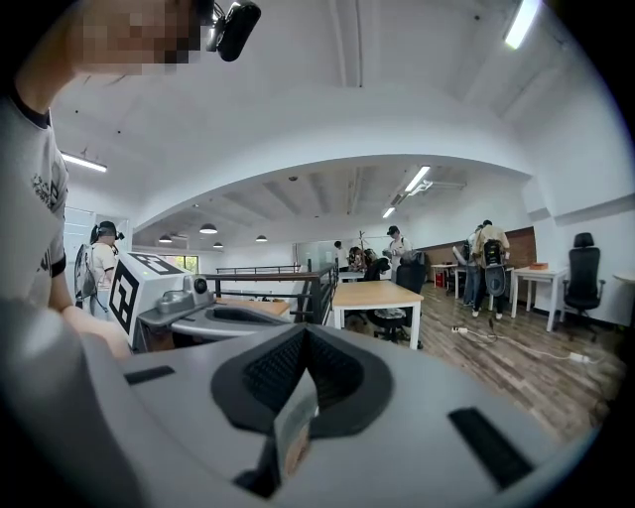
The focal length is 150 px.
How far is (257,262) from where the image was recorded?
641.4 cm

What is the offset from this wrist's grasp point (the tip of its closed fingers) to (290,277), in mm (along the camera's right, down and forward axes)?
(-199, 191, 1349)

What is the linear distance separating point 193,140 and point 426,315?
517.3cm

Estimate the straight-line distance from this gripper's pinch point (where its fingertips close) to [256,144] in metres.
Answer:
2.10

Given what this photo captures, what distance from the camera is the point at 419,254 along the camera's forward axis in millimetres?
1491

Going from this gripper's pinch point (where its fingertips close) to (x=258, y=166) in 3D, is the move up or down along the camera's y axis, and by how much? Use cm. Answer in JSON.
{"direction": "up", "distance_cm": 103.6}

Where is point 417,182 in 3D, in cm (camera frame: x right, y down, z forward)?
(238.6, -159.0, 276.2)

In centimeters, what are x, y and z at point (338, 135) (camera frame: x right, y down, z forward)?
(29.1, -122.8, 131.5)

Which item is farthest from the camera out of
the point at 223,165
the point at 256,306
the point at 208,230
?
the point at 208,230

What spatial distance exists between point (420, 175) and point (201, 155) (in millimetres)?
4017

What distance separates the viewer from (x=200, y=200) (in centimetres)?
186.9

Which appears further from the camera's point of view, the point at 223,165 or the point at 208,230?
the point at 208,230

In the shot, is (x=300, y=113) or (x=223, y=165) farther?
(x=223, y=165)

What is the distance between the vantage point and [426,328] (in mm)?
1761

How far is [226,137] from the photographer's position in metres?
1.67

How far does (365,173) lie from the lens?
3456mm

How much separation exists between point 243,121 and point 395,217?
19.612ft

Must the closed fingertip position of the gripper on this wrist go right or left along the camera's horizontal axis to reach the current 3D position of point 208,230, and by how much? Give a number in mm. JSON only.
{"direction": "left", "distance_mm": 2777}

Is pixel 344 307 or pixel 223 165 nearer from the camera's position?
pixel 344 307

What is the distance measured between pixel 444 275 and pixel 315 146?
4934 mm

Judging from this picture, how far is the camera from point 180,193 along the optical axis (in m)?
1.82

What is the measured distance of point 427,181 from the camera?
2690 mm

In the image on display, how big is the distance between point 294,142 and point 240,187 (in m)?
0.85

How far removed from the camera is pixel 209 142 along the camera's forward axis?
1739mm

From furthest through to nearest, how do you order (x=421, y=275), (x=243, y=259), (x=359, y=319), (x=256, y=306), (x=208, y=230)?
(x=243, y=259)
(x=208, y=230)
(x=359, y=319)
(x=421, y=275)
(x=256, y=306)

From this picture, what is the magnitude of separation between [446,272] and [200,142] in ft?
21.03

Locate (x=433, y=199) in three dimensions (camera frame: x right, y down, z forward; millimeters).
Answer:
(3934, -1704, 3884)
